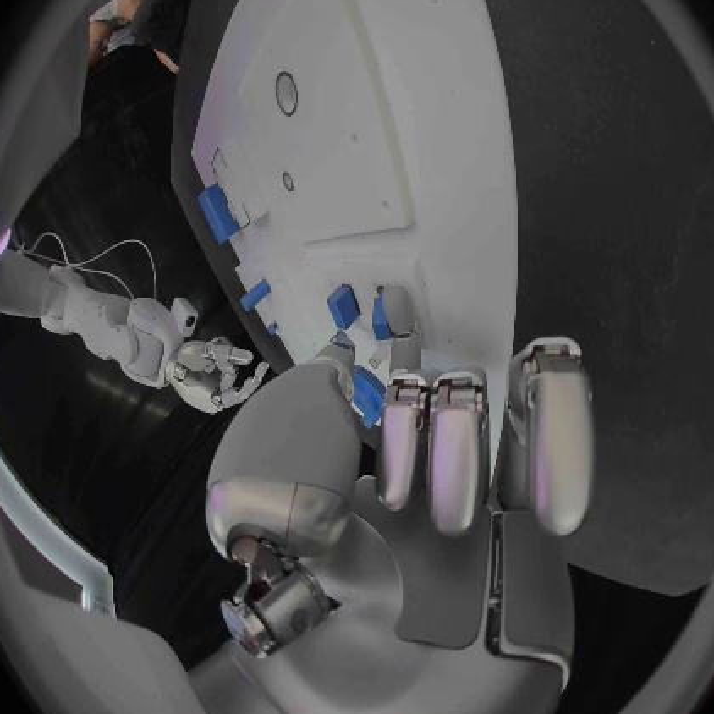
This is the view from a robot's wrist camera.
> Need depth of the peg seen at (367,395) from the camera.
229 mm
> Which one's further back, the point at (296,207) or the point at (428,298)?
The point at (296,207)
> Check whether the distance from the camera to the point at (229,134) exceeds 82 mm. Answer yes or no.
Yes
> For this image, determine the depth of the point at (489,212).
78 mm
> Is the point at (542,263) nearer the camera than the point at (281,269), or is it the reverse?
The point at (542,263)
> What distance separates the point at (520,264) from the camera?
82 mm
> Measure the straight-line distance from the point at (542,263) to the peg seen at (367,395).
180 mm
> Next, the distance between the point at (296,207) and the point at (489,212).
128 mm
